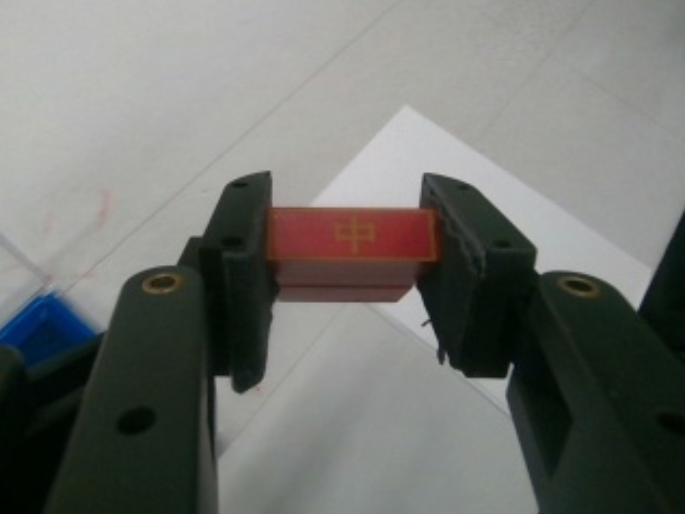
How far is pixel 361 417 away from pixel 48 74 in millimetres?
226

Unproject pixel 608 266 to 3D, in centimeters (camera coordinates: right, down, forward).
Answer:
(12.9, 0.5, 23.6)

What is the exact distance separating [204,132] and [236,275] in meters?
0.173

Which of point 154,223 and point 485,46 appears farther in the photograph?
point 485,46

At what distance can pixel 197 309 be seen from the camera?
70 mm

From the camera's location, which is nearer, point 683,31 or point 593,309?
point 593,309

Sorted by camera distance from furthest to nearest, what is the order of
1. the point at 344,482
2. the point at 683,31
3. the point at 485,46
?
the point at 683,31 > the point at 485,46 > the point at 344,482

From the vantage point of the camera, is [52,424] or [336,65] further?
[336,65]

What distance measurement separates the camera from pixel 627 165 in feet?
0.874

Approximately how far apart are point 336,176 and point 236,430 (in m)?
0.125

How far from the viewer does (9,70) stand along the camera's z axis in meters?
0.226

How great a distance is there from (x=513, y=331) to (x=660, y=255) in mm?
205

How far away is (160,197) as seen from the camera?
8.33 inches

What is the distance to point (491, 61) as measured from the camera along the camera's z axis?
0.282 meters

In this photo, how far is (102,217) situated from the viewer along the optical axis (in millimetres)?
203

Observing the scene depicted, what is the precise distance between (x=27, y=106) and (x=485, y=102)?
239mm

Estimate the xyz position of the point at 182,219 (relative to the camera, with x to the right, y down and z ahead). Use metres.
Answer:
(-0.073, -0.017, 0.209)

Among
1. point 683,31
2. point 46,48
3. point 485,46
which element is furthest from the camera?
point 683,31

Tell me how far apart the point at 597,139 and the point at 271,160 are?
0.183 m

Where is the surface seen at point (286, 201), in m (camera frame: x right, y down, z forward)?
(-0.027, -0.026, 0.221)

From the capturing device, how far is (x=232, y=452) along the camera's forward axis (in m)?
0.173

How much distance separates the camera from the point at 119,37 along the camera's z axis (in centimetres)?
24.6

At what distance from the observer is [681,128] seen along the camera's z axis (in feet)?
0.938
